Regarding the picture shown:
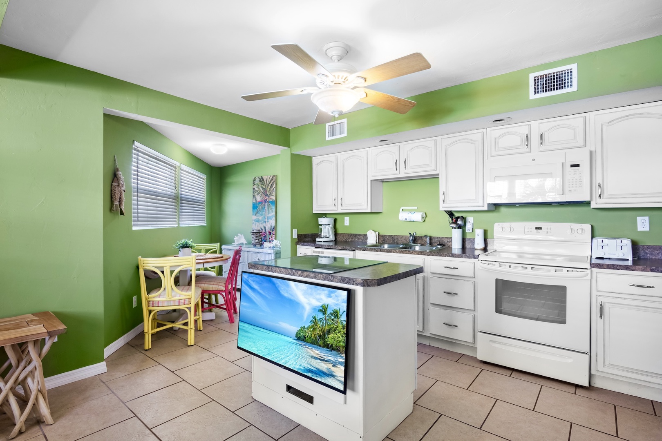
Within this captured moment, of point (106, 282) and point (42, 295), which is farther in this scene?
point (106, 282)

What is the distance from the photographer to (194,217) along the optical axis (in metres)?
5.75

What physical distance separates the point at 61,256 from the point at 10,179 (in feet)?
2.09

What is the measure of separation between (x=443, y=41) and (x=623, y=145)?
1617mm

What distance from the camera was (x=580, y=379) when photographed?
2473 millimetres

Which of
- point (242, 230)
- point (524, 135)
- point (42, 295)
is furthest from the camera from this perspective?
point (242, 230)

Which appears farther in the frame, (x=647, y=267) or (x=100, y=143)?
(x=100, y=143)

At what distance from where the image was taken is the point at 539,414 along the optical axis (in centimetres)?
217

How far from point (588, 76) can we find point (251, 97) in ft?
8.20

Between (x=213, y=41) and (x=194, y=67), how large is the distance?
1.60 feet

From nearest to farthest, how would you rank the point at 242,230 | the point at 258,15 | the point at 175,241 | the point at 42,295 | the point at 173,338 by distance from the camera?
the point at 258,15 → the point at 42,295 → the point at 173,338 → the point at 175,241 → the point at 242,230

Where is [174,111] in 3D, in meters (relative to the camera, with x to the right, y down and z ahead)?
(-1.57, -1.09, 3.31)

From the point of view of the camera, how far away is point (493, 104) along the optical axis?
2.87 meters

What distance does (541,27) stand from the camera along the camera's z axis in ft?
7.17

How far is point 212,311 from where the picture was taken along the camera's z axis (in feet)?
14.9

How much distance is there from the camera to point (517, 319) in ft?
8.91

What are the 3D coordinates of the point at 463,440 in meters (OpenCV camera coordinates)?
(0.77, 1.28, 1.92)

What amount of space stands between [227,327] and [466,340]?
8.60 ft

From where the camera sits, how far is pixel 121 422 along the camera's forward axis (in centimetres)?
211

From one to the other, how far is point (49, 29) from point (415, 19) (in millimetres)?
2372

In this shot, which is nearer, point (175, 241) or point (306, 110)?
point (306, 110)

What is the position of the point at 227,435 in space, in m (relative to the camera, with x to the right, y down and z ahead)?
(-0.62, 1.28, 1.96)

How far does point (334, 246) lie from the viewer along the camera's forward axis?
402cm
